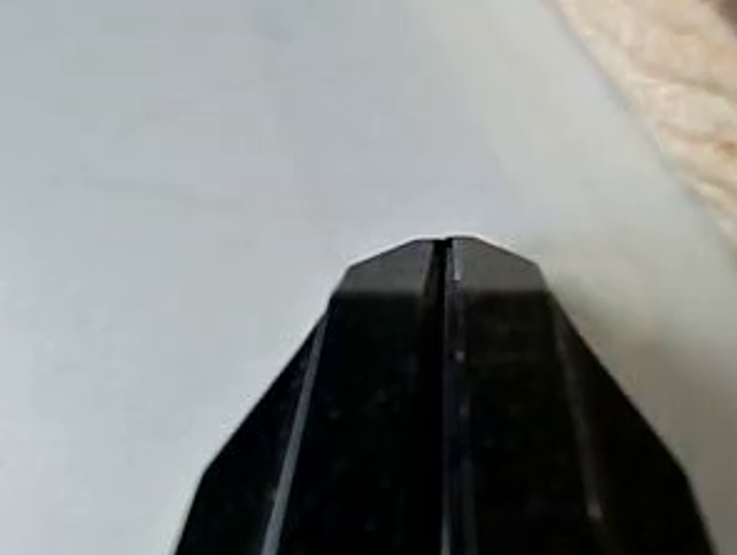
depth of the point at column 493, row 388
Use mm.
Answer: Its depth is about 67 mm.
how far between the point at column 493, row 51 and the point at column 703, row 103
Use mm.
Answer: About 42 mm apart.
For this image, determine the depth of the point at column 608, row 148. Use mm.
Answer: 108 mm or so.
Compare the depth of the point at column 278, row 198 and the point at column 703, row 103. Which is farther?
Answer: The point at column 278, row 198 is further away.
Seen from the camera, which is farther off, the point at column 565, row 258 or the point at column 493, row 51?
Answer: It would be the point at column 493, row 51.
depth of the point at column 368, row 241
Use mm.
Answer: Somewhere near 106 mm.
